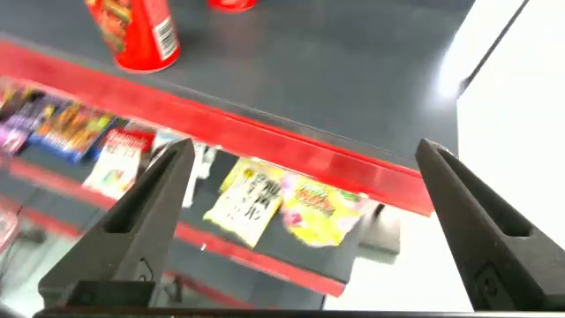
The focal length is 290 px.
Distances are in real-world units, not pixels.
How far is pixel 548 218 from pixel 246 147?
156.8cm

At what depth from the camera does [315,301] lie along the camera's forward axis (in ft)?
3.040

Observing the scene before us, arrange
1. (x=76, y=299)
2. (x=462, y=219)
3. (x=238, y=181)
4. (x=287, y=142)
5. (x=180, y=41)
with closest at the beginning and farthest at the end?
(x=76, y=299), (x=462, y=219), (x=287, y=142), (x=180, y=41), (x=238, y=181)

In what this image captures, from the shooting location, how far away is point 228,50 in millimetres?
318

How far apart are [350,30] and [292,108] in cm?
16.1

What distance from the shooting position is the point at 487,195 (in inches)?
3.48

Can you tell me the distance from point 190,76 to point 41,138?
2.174 feet

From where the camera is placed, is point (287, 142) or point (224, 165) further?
point (224, 165)

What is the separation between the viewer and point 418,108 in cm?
27.8

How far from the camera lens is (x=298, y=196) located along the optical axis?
1.798 ft

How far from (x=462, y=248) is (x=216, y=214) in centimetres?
57.9

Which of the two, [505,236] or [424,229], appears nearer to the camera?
[505,236]

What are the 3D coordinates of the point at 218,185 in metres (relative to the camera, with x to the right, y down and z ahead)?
(-0.147, 0.059, 0.687)

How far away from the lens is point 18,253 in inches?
42.11

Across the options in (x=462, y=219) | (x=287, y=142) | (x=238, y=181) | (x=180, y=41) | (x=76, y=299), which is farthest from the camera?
(x=238, y=181)

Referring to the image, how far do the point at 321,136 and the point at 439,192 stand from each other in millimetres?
151

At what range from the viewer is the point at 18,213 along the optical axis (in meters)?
1.021

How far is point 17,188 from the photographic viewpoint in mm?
1060

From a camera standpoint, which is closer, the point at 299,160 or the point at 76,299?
the point at 76,299

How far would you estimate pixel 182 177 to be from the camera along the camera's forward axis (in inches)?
4.34

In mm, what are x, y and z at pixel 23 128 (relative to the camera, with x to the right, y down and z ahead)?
(-667, -83, 749)

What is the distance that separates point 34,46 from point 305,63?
0.289m

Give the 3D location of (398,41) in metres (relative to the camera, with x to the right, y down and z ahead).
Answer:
(0.142, -0.144, 0.347)
